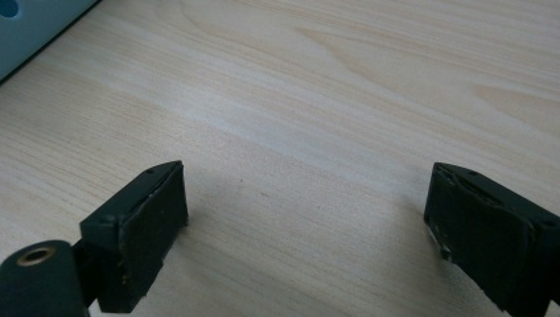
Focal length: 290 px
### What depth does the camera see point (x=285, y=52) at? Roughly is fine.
0.18 m

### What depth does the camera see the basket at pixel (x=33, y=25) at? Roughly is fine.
0.17 m

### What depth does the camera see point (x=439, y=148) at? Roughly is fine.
0.15 m

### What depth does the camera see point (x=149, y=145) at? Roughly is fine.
0.15 m

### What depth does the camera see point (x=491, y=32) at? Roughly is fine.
0.18 m

